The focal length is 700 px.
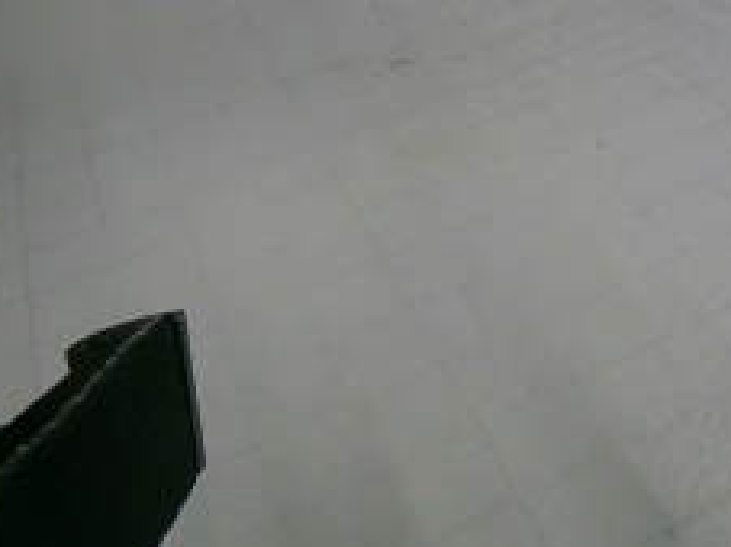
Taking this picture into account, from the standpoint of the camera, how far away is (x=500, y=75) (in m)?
0.241

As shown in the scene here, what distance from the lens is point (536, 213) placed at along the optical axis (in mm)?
195

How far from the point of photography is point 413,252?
19.4 centimetres

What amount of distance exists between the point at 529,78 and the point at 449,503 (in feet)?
0.502

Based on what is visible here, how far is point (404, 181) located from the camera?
0.704 feet

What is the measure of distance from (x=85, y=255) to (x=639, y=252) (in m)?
0.160

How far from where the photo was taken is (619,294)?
6.74 inches

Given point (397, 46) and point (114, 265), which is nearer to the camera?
point (114, 265)

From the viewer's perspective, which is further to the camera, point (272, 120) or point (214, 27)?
point (214, 27)

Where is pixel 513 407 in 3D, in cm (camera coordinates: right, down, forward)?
(3.4, 3.1, 15.6)

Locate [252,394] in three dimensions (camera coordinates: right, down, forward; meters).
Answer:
(-0.027, 0.029, 0.173)

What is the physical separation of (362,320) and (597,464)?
2.73 inches

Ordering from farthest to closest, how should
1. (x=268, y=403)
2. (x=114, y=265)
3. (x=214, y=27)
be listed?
(x=214, y=27) > (x=114, y=265) > (x=268, y=403)

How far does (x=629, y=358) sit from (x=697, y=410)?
1.9 centimetres

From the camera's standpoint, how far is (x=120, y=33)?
1.011 ft

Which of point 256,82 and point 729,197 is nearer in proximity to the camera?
point 729,197

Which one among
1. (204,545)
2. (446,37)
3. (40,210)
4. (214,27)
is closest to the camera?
(204,545)

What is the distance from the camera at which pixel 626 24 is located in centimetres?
25.0

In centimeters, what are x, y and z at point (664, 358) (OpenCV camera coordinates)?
(7.0, 2.0, 15.6)

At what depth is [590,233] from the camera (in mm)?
186

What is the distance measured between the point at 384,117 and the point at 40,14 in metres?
0.186

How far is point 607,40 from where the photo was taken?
0.245 metres

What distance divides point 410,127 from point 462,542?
0.455 feet
